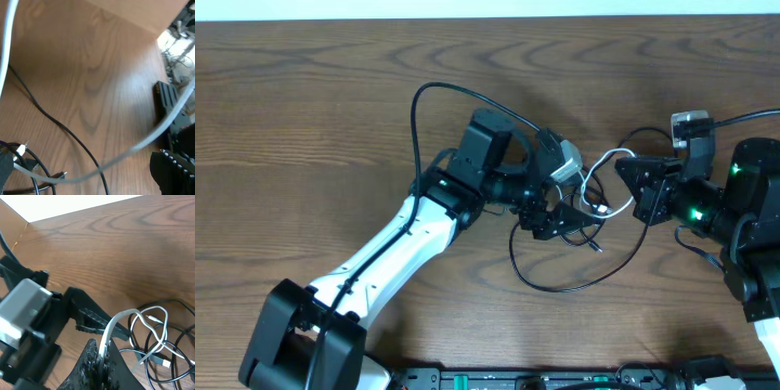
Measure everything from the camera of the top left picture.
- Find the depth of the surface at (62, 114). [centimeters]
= 33.7
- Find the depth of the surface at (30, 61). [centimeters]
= 38.3
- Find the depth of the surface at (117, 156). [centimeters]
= 33.4
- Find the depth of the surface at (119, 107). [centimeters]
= 41.6
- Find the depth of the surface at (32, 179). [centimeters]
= 24.2
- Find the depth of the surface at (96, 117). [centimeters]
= 36.9
